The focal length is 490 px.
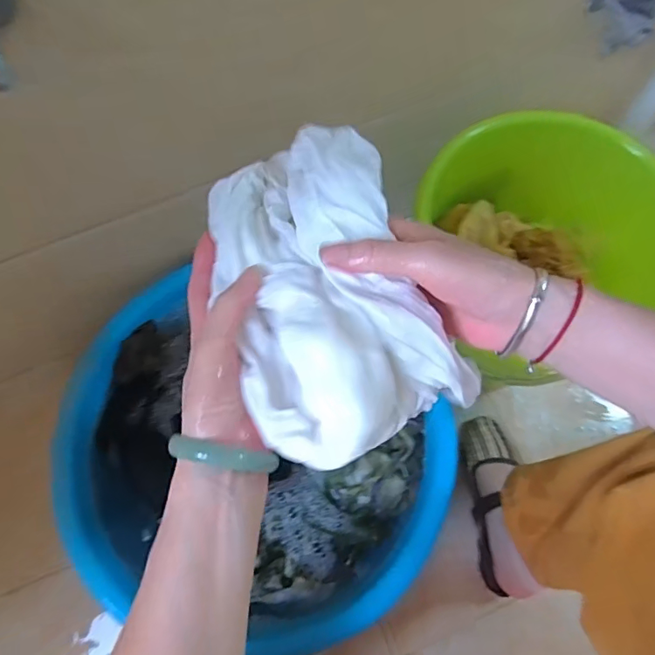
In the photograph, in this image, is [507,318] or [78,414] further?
[78,414]

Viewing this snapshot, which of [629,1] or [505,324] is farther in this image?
[629,1]

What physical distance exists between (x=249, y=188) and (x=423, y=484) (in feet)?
1.403

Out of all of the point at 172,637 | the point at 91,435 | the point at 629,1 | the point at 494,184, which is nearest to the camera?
the point at 172,637

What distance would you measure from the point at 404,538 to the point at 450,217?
0.413 meters

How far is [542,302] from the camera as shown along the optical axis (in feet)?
0.888

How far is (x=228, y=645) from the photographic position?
0.856 ft

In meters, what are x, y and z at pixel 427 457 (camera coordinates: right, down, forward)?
(0.126, 0.163, 0.621)

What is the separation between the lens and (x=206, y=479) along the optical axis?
0.918ft

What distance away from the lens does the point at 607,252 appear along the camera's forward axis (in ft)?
2.061

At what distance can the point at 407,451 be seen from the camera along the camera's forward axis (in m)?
0.623

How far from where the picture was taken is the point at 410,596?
0.712 m

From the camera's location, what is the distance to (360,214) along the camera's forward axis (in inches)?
12.15

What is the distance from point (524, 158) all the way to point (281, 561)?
61.0 cm

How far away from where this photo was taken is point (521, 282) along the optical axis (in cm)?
26.8

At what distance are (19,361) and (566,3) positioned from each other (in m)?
0.992

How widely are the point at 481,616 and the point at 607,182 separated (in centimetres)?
60.0

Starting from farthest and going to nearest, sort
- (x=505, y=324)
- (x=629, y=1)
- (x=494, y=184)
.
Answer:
1. (x=494, y=184)
2. (x=629, y=1)
3. (x=505, y=324)

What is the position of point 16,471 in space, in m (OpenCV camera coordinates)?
(-0.515, 0.238, 0.814)

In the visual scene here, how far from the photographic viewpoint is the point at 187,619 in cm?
25.1

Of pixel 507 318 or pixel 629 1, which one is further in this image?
pixel 629 1

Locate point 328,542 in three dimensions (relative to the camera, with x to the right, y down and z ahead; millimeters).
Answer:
(2, 265, 605)

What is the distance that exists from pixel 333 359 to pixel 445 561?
0.579m
